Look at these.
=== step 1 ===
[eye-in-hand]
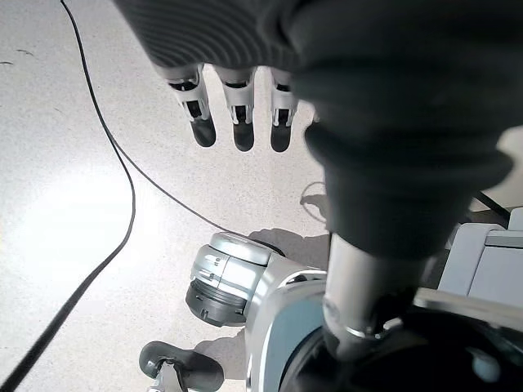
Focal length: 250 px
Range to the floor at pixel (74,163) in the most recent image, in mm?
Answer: 528
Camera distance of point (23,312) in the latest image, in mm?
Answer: 517
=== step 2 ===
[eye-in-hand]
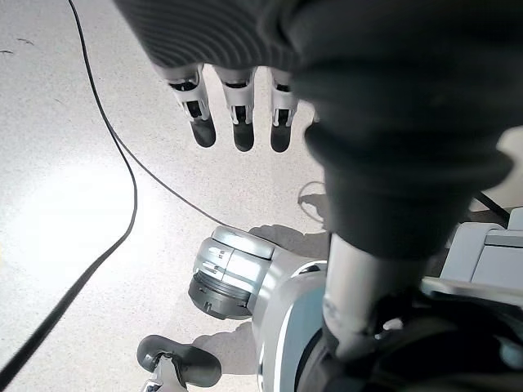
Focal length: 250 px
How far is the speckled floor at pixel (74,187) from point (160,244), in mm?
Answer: 208
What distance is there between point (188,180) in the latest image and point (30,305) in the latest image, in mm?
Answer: 409
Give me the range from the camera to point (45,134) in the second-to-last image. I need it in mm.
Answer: 515
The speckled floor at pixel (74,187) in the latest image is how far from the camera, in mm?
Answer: 524
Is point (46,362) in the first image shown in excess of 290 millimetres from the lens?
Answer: yes
